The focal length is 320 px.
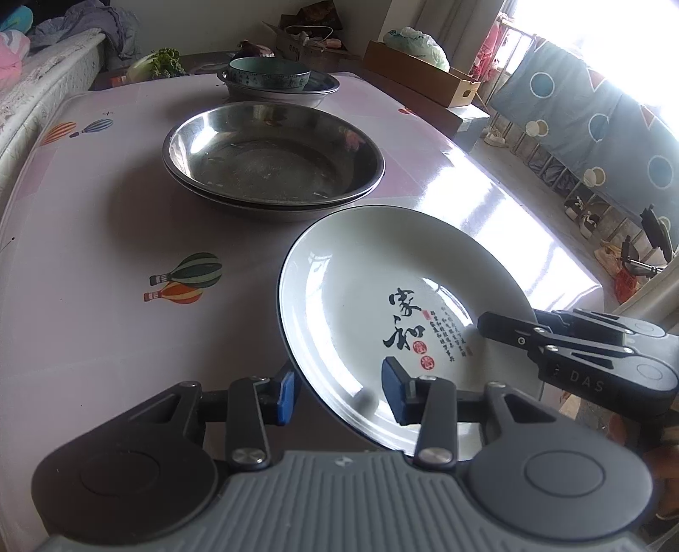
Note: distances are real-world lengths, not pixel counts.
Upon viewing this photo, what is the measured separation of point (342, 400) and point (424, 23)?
72.59 inches

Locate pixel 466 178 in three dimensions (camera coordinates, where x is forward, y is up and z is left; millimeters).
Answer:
(395, 152, -171)

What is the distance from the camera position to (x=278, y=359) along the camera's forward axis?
0.18m

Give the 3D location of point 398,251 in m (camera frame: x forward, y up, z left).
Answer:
(0.233, 0.028, -0.042)

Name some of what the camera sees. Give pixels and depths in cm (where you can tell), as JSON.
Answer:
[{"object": "teal bowl", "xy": [269, 72]}, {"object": "white plate", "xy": [361, 297], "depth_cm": 20.6}, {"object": "leafy vegetable", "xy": [163, 61], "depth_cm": 44.1}, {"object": "pink table", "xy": [105, 297], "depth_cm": 16.5}]

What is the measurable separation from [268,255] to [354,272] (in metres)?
0.06

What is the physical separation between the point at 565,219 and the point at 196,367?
2.27 meters

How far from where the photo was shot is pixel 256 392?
9.6cm

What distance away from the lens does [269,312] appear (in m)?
0.20

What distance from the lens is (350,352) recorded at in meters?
0.18

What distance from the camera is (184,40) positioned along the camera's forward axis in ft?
3.98

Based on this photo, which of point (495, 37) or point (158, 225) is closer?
point (158, 225)

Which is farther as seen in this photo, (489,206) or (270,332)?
(489,206)

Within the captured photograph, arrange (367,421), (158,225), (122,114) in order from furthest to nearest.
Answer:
(122,114)
(158,225)
(367,421)

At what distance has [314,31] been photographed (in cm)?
133.5

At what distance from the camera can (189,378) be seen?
156mm

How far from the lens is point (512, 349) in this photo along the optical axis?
0.621ft

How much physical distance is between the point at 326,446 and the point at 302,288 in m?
0.09
